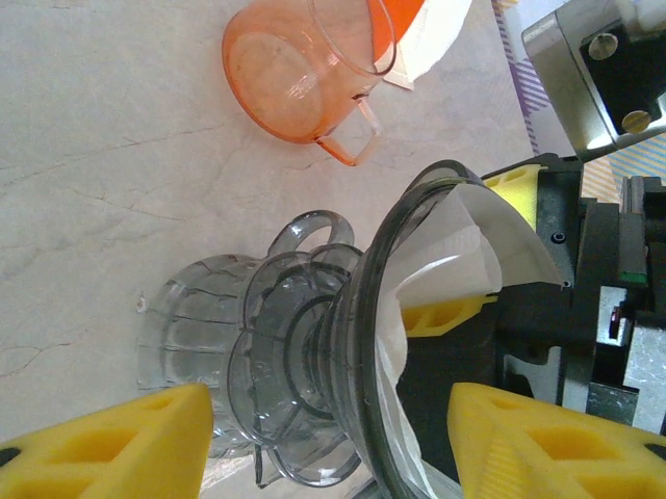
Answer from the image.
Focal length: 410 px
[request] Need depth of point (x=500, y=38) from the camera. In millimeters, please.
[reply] Roughly 614 mm.
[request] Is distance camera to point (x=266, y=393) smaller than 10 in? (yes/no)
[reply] Yes.
